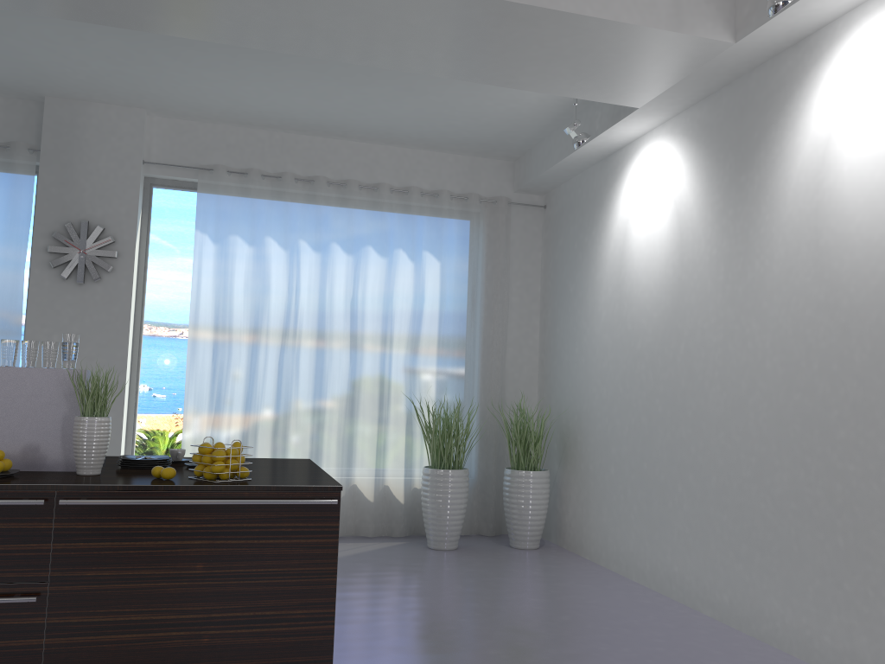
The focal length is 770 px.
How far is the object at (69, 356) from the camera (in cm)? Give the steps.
Endpoints: (69, 342), (69, 368)
Actual span: about 11.8 cm
Apparent span = 368 - 342 = 26 px
Distance = focal length * actual span / apparent span = 770 * 11.8 / 26 = 349.5 cm
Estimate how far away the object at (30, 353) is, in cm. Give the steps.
Endpoints: (31, 340), (31, 367)
Actual span: about 12.2 cm
Apparent span = 367 - 340 = 27 px
Distance = focal length * actual span / apparent span = 770 * 12.2 / 27 = 347.9 cm
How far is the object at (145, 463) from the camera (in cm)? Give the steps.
Endpoints: (119, 464), (171, 462)
Actual span: about 25.1 cm
Apparent span = sqrt((171 - 119)^2 + (464 - 462)^2) = 52 px
Distance = focal length * actual span / apparent span = 770 * 25.1 / 52 = 371.7 cm
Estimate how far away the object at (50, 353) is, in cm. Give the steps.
Endpoints: (51, 341), (49, 368)
Actual span: about 12.0 cm
Apparent span = sqrt((51 - 49)^2 + (368 - 341)^2) = 27 px
Distance = focal length * actual span / apparent span = 770 * 12.0 / 27 = 342.2 cm
